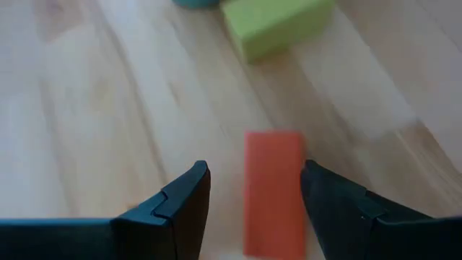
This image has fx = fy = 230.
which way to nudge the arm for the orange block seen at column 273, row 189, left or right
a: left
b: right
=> b
